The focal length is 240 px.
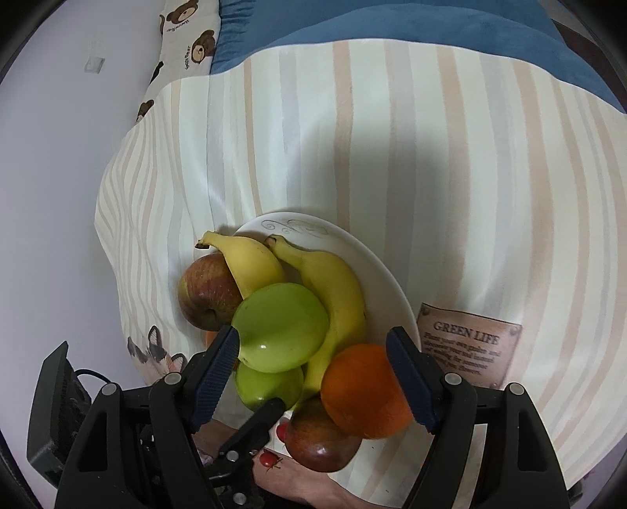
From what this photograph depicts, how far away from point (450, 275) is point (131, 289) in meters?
0.415

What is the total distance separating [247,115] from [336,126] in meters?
0.077

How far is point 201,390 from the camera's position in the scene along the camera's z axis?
71 mm

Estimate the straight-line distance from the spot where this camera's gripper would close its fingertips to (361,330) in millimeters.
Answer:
41

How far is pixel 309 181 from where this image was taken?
0.548 ft

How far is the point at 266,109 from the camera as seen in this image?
159 mm

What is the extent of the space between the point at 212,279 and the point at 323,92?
160 millimetres

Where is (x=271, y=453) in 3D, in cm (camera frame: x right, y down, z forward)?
(-6.1, 27.3, 27.3)

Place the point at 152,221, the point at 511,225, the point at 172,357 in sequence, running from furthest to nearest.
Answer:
1. the point at 172,357
2. the point at 152,221
3. the point at 511,225

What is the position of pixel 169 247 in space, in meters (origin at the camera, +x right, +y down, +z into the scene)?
(-0.162, -0.020, 0.239)

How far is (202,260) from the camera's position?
7.08 inches

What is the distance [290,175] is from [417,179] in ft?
0.297

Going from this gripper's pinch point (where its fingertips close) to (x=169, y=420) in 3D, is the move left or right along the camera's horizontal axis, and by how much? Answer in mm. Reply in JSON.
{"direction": "left", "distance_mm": 44}

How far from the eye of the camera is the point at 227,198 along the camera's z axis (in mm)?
199

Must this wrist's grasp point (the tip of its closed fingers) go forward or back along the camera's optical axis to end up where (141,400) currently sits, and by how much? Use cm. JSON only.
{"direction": "back", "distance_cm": 6.6}

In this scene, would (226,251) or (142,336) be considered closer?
(226,251)

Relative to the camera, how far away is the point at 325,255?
162 mm

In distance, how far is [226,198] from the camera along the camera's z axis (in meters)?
0.199

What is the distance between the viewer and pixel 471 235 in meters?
0.123

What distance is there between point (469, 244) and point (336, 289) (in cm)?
8.9

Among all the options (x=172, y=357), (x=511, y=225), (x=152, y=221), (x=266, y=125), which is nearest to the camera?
(x=511, y=225)

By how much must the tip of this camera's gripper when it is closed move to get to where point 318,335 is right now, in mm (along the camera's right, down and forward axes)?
(2, 4, 9)

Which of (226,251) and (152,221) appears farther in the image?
(152,221)

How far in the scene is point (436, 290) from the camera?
0.449 ft

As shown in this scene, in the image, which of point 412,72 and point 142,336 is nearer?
point 412,72

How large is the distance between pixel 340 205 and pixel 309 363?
11.0 cm

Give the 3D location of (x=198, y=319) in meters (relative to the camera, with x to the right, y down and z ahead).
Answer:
(-0.092, 0.043, 0.178)
